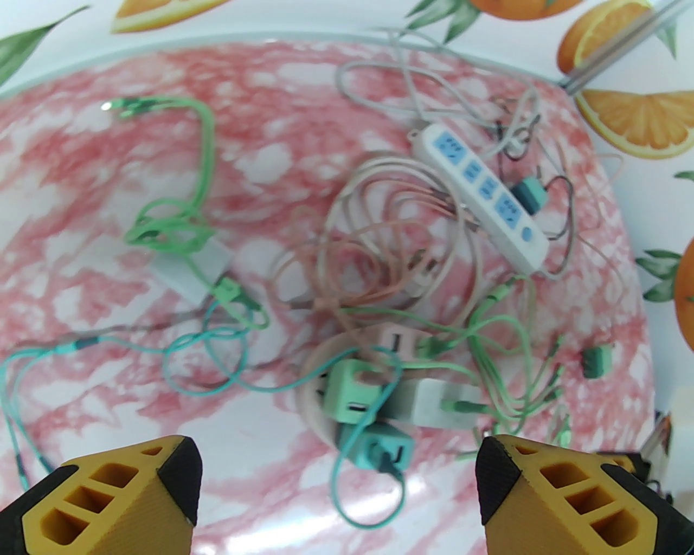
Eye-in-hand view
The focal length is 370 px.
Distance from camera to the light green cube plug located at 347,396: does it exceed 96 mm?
yes
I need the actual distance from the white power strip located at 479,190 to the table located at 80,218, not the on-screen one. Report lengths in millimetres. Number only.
378
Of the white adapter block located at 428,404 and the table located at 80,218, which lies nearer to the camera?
white adapter block
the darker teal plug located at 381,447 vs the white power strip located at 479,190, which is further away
white power strip
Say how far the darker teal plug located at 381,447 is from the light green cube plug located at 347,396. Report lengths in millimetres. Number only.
40
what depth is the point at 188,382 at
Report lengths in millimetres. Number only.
255
